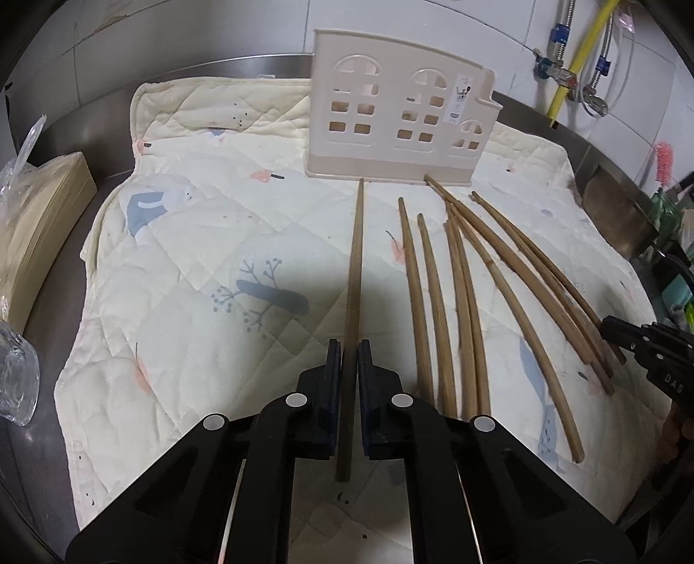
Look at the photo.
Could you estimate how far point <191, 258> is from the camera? It's about 16.2cm away.
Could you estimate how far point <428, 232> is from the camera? It's about 21.3cm away.
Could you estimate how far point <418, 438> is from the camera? It's about 5.8cm away.
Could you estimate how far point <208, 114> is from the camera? It's about 22.3cm away.
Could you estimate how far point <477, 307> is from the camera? It's about 16.6cm away.
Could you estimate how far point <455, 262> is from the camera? It's about 18.9cm away.
